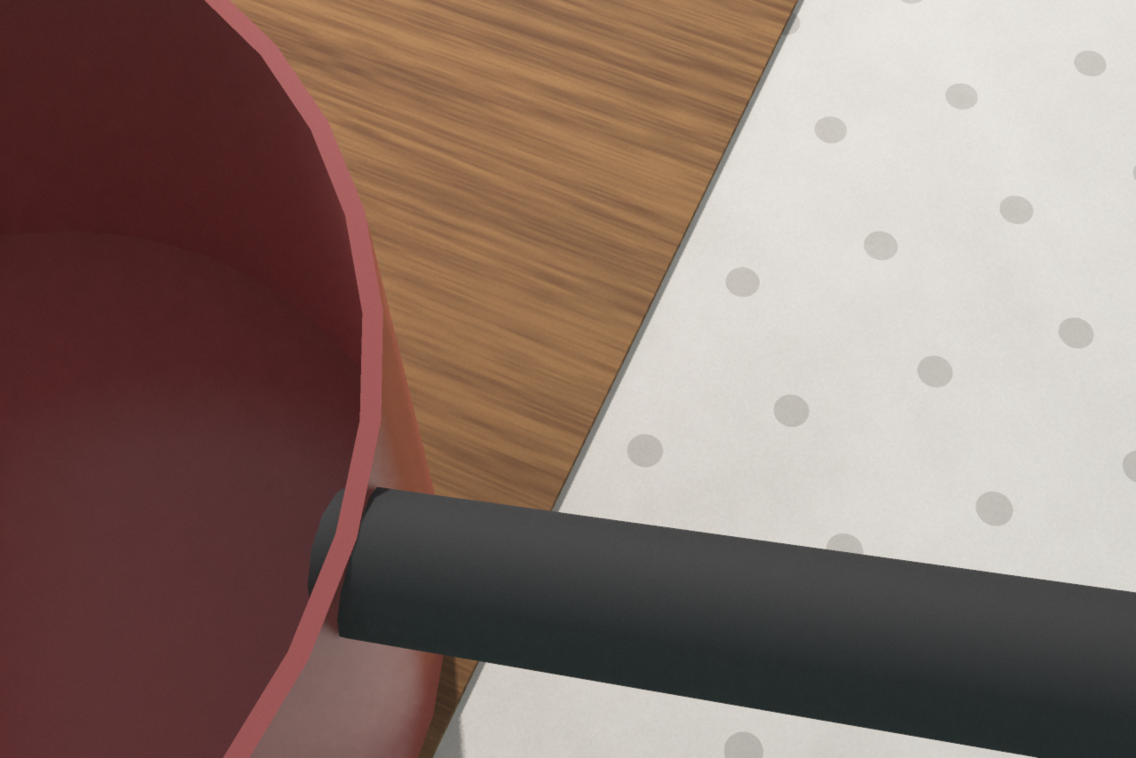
Given the surface at 961,197 and the surface at 495,627, return the one farther from the camera. the surface at 961,197
Distance of the surface at 939,265 from the lens? 13.6 inches
Guess how far the surface at 844,220 is from the lens. 13.8 inches
How far does the camera sit from the surface at 1002,147? 14.1 inches
Which is the closer of the two, the surface at 185,175 or the surface at 355,751? the surface at 355,751
